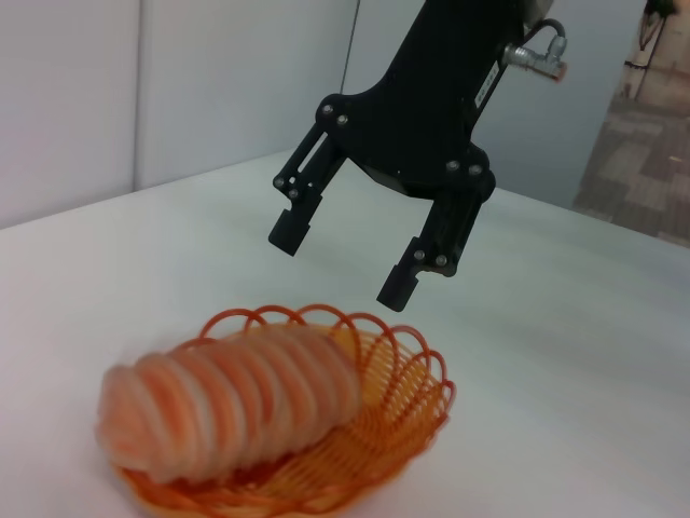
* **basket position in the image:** (422, 381)
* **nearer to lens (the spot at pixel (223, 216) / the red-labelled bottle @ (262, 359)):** no red-labelled bottle in view
